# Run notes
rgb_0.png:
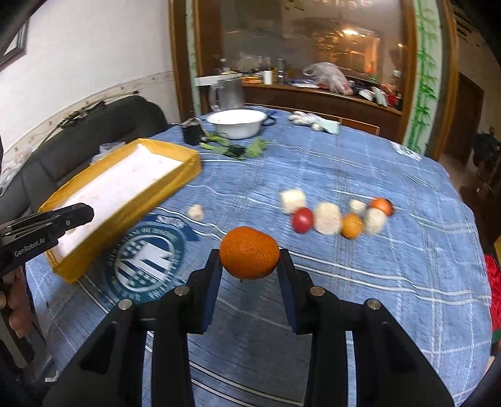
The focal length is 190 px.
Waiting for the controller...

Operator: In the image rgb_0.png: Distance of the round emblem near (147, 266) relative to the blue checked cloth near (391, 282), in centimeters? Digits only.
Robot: 29.4
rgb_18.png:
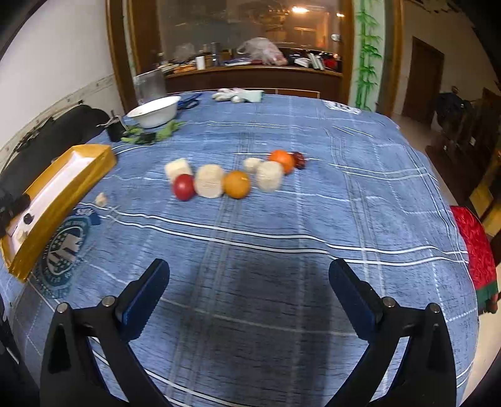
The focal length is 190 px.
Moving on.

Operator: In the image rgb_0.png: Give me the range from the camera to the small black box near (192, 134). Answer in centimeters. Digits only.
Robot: 43.5
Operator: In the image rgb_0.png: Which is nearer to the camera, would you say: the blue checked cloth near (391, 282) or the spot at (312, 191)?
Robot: blue checked cloth near (391, 282)
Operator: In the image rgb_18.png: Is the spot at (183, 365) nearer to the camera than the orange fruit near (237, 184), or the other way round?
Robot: spot at (183, 365)
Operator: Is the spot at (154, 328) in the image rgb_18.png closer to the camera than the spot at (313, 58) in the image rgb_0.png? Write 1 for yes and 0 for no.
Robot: 1
